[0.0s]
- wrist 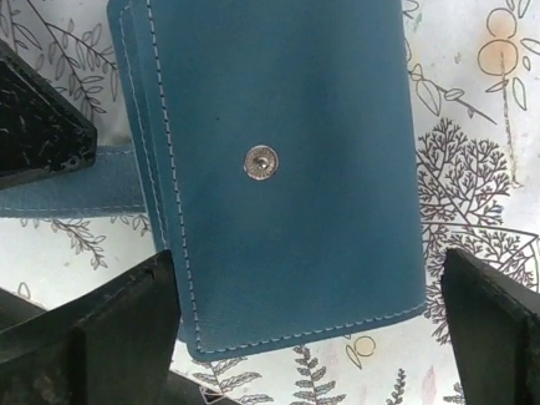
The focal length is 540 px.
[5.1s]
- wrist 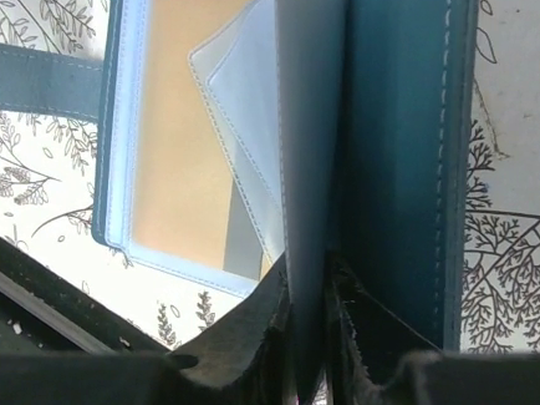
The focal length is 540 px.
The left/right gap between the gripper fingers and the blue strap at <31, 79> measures 4.1 inches to the left.
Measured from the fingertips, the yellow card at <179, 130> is 2.5 inches away.
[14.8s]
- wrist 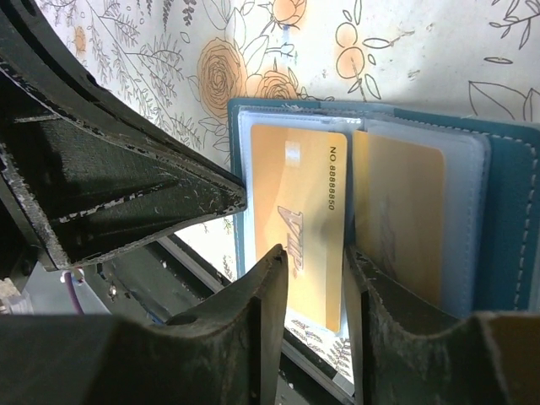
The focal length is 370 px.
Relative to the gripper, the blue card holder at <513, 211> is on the right.
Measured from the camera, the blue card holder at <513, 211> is 3.7 inches away.
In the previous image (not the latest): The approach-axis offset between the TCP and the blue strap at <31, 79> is 3.1 inches.
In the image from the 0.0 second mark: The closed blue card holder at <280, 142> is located 1.4 inches from the end effector's fingertips.
